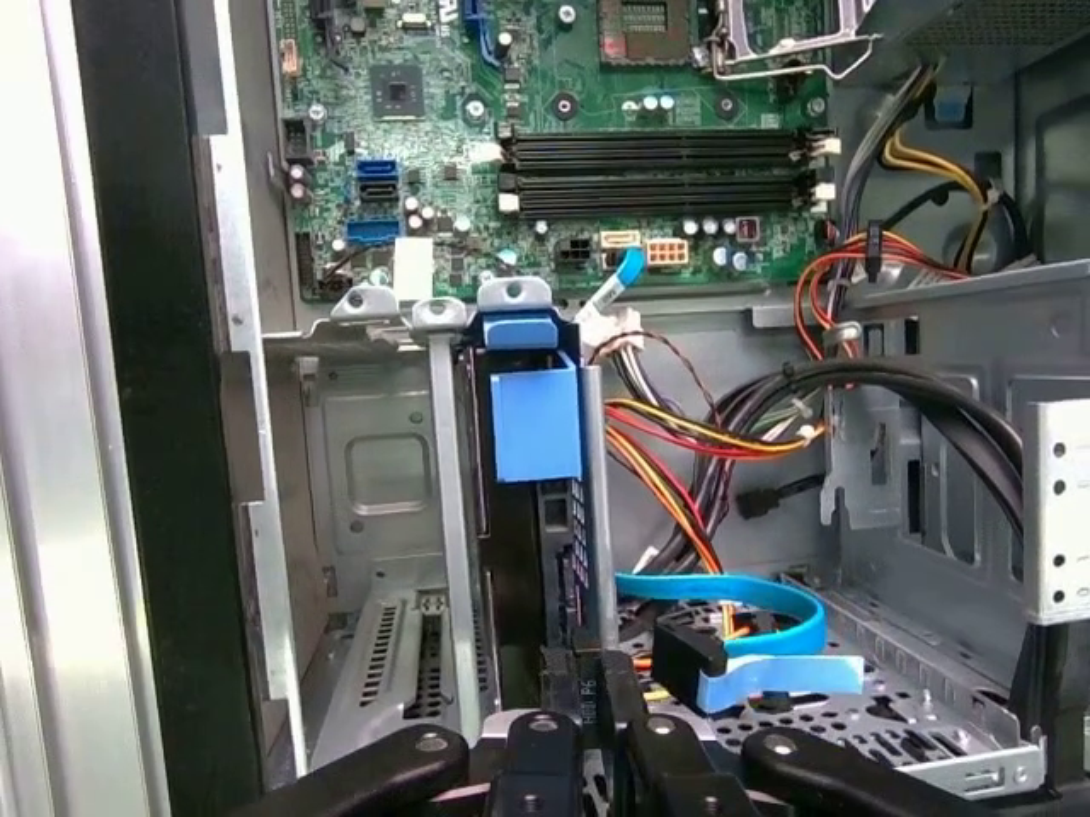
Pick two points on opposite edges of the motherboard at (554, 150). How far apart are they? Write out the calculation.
Physical size ~ 23.3 cm
Opposite edges: (283, 150), (820, 150)
Apparent size = 820 - 283 = 537 px
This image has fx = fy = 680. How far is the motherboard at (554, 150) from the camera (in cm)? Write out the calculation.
Depth = focal length * physical size / apparent size = 680 * 23.3 / 537 = 29.5 cm
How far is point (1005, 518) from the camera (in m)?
0.227
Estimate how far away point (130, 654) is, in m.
0.306
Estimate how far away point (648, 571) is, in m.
0.260
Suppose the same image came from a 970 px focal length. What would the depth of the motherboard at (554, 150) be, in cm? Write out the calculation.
Depth = focal length * physical size / apparent size = 970 * 23.3 / 537 = 42.1 cm
